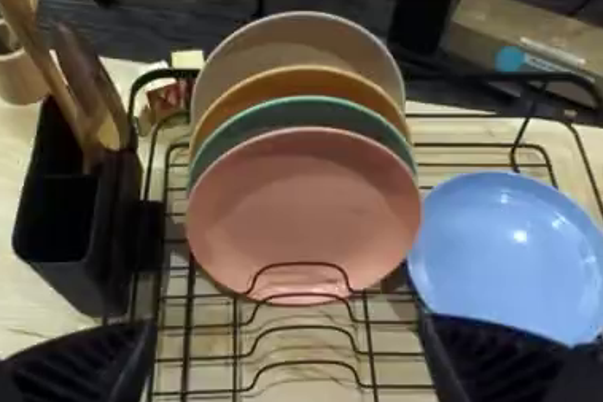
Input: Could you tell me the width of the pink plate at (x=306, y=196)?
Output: 17 cm.
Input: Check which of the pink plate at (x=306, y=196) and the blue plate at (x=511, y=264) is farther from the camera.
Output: The blue plate.
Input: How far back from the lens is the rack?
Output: 48 cm.
